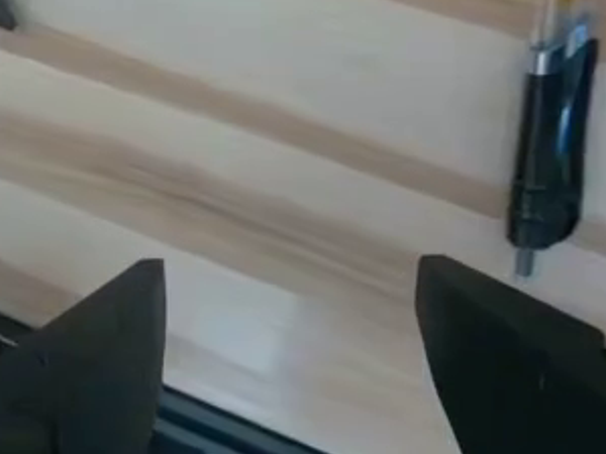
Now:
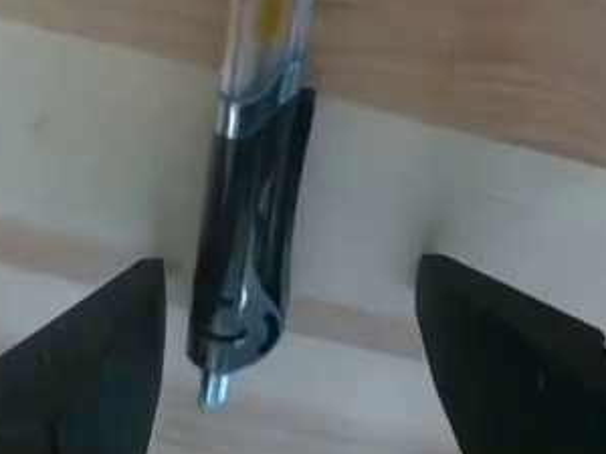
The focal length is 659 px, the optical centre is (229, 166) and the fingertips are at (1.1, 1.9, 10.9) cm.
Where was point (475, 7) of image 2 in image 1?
out of view
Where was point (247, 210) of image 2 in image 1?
[552, 127]
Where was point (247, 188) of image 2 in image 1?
[552, 111]
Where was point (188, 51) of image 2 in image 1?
[486, 18]
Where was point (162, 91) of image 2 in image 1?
[463, 45]
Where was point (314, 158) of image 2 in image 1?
[595, 93]
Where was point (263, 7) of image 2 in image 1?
out of view
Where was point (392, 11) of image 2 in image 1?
out of view
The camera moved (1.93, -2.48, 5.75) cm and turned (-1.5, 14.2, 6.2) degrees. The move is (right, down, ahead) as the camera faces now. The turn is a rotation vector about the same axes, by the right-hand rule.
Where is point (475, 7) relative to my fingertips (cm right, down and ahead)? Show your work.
In image 1: out of view, so can't triangulate
Depth: about 9.3 cm
Right of the camera = (x - centre x) * depth / focal length = (475 - 229) * 9.3 / 659 = 3.5 cm
Down from the camera = (y - centre y) * depth / focal length = (7 - 166) * 9.3 / 659 = -2.2 cm
From the fingertips = (right, down, depth) - fingertips = (3.5, -2.2, 9.3) - (1.1, 1.9, 10.9) = (2.4, -4.1, -1.6) cm
Between the fingers? no
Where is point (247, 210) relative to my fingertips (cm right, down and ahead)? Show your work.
In image 1: (552, 127)
Lens distortion: small
Without the rotation = (552, 127) rotated by (1.5, -14.2, -6.2) degrees = (362, 90)
Shift in y = 90 - 210 = -120 px
Pixels from centre = 90 - 166 = -76 px
Depth = (focal length * move down - pixels from centre * move ahead) / shift = (659 * (-2.48) - (-76) * 5.75) / (-120) = (-1634.32 - (-437)) / (-120) = -1197.32 / (-120) = 10.0 cm
Right of the camera = (x - centre x) * depth / focal length = (247 - 229) * 10.0 / 659 = 0.3 cm
Down from the camera = (y - centre y) * depth / focal length = (210 - 166) * 10.0 / 659 = 0.7 cm
From the fingertips = (right, down, depth) - fingertips = (0.3, 0.7, 10.0) - (1.1, 1.9, 10.9) = (-0.8, -1.2, -0.9) cm
Between the fingers? maybe
